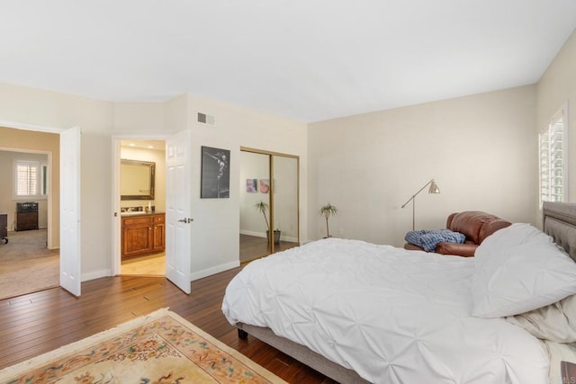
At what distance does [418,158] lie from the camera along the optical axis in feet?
14.3

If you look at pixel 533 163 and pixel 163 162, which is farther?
pixel 163 162

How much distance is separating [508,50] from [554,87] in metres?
0.70

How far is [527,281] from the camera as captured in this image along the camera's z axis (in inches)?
49.6

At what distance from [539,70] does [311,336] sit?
12.9 ft

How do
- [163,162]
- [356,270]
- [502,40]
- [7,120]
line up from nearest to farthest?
1. [356,270]
2. [502,40]
3. [7,120]
4. [163,162]

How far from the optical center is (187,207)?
3.27 metres

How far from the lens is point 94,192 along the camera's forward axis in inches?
152

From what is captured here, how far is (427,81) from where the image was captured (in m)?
3.41

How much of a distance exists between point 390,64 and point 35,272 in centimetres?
578

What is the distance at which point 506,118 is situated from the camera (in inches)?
144

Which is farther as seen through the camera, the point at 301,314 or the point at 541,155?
the point at 541,155

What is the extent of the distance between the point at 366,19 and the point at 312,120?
11.0 feet

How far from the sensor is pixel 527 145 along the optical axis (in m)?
3.54

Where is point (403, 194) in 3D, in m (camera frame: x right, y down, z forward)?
(1.97, 0.05, 4.47)

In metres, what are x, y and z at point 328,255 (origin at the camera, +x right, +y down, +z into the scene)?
(0.38, 0.59, 2.44)

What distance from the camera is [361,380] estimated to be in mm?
1502

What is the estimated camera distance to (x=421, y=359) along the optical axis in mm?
1219

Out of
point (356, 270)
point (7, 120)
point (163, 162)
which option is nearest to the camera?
point (356, 270)

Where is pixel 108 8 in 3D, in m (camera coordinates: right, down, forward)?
(-1.34, -1.37, 1.96)

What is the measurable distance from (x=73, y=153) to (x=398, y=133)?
4802mm

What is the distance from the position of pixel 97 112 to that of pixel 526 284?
16.4ft

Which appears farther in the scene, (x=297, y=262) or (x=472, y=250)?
(x=472, y=250)
